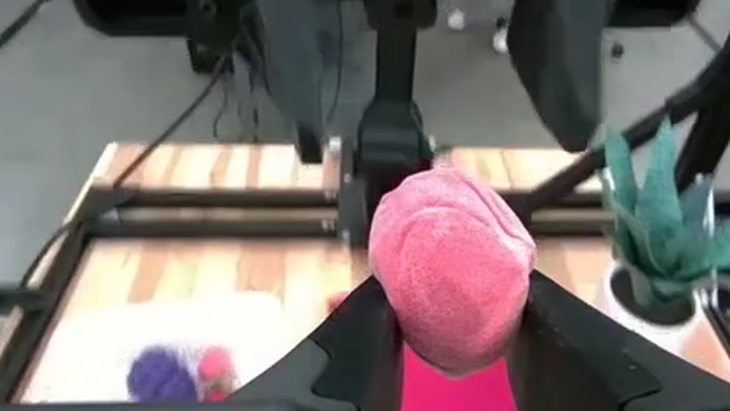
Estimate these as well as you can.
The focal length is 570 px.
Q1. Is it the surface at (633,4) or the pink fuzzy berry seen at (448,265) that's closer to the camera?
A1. The pink fuzzy berry seen at (448,265).

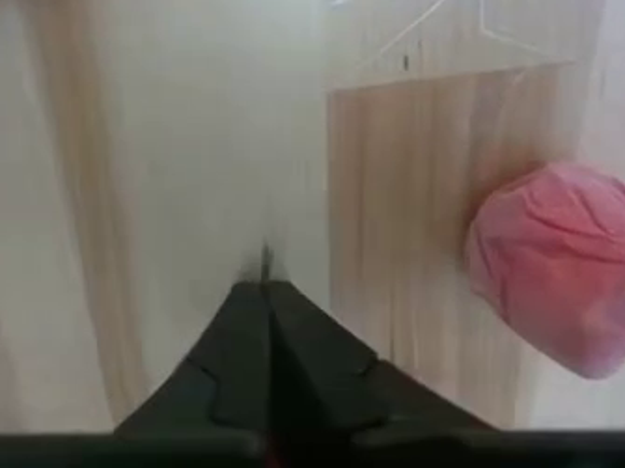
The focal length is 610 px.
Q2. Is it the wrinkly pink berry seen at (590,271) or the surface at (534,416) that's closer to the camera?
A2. The wrinkly pink berry seen at (590,271).

